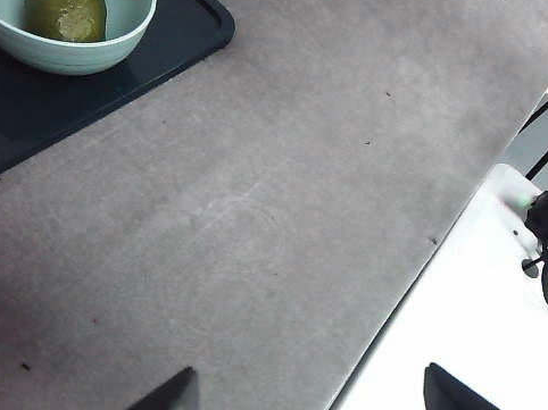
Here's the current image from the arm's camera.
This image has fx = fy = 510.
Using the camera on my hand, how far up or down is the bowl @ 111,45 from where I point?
Up: 0.081 m.
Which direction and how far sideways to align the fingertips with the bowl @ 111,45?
Left: 0.132 m.
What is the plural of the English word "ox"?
Oxen.
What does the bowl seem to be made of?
It looks like smooth plastic or glazed ceramic.
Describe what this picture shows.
A pale green bowl holding a rounded green object sits on a dark tray at the top left of a mostly bare grey surface, with a white surface and some black items at the right and two dark gripper tips at the bottom edge.
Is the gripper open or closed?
It's open.
